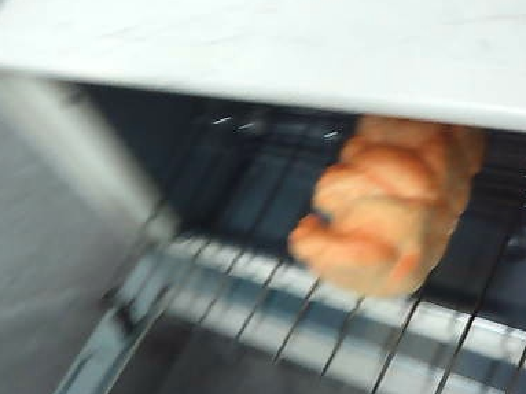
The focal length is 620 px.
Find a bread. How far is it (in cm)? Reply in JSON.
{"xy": [389, 221], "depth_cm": 23.7}
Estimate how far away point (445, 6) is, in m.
0.17
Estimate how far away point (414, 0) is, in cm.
17.0
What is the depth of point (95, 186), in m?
0.34
